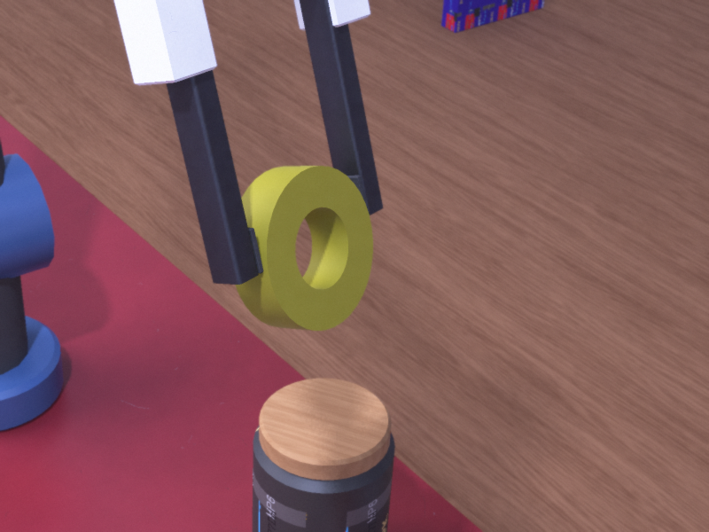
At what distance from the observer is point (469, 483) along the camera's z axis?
180.9 centimetres

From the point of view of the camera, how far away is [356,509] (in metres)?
0.728

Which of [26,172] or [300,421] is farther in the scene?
[26,172]

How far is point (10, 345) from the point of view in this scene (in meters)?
0.899

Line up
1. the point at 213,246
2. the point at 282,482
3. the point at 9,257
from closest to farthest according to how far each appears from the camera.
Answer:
the point at 213,246, the point at 282,482, the point at 9,257

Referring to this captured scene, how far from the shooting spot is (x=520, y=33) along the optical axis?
10.460 feet

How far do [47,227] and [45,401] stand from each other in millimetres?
139

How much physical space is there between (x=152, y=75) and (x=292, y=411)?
0.345 metres

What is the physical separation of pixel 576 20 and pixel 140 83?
2968 mm

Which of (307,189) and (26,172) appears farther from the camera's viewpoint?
(26,172)

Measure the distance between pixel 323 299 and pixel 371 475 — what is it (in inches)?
10.11

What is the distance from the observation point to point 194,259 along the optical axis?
225.4 centimetres

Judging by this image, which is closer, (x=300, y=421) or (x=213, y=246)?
(x=213, y=246)

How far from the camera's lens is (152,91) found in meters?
2.803

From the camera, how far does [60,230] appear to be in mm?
1133

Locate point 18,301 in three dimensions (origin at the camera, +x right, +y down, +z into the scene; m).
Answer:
(-0.238, 0.025, 0.894)

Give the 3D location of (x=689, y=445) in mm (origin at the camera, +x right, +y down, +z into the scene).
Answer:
(505, 270, 1904)

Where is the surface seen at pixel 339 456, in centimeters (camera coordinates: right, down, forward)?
(-0.8, 10.7, 71.1)

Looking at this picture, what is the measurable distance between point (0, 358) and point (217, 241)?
1.605 feet

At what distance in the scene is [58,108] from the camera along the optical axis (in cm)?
271.1

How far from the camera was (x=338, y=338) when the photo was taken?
6.828 feet

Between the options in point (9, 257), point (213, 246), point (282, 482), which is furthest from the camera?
point (9, 257)

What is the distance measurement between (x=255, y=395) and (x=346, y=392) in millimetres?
211
